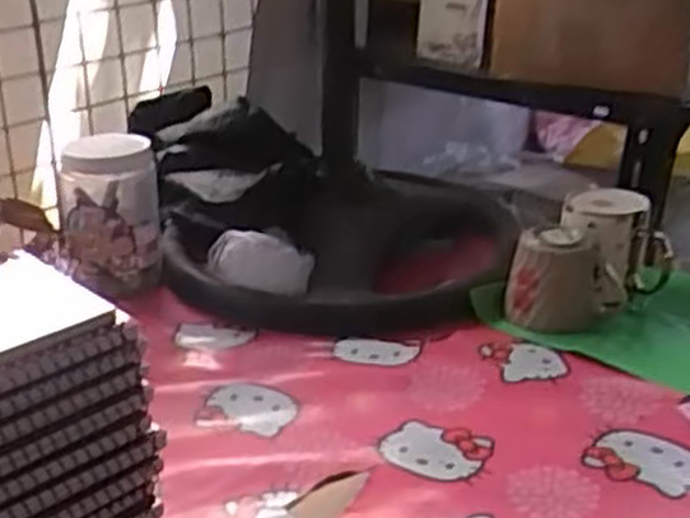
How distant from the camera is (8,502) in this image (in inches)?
14.10

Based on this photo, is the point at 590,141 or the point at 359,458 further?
the point at 590,141

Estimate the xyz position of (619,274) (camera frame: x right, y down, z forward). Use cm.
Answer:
(25.9, 1.6, 95.4)

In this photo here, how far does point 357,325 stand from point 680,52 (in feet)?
1.383

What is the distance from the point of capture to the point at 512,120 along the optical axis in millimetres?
1674

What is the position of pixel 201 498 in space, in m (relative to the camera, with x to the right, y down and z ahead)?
(-0.104, 0.174, 0.679)

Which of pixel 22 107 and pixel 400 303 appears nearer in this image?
pixel 400 303

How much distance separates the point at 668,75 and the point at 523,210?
0.841ft

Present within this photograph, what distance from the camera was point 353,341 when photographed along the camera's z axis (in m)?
0.886

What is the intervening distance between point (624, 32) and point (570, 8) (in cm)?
6.0

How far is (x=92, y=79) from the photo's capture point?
1.145 m

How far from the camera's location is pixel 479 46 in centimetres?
119.5

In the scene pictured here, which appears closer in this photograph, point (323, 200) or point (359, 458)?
point (359, 458)

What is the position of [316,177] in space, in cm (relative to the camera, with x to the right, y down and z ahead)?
(-3.3, -8.8, 105.2)

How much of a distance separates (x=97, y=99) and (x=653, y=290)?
67.2 cm

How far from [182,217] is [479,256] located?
0.341 meters

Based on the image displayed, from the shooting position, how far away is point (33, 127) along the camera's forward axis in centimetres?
107.1

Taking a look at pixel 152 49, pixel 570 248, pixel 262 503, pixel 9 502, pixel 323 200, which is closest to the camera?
pixel 9 502

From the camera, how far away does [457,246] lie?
3.691 ft

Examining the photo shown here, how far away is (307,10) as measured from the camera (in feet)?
4.130

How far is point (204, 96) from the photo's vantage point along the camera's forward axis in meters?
1.142

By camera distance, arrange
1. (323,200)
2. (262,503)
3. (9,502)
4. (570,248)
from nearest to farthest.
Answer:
(9,502) < (262,503) < (570,248) < (323,200)

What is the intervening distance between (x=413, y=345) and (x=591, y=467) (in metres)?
0.214
